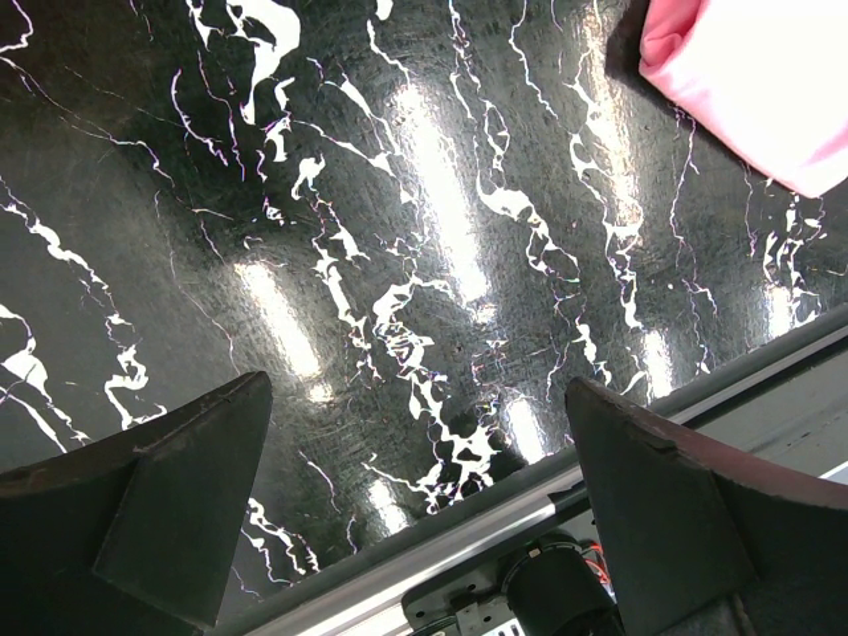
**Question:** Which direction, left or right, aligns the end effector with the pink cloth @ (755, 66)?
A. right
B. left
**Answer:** A

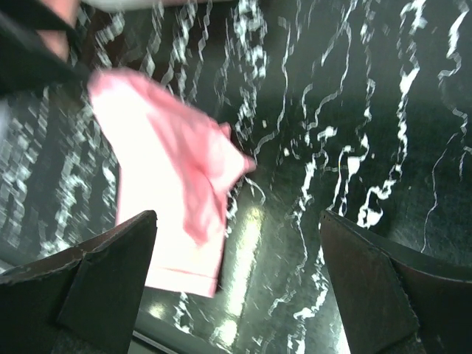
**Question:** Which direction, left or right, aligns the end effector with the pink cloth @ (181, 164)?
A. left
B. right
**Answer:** A

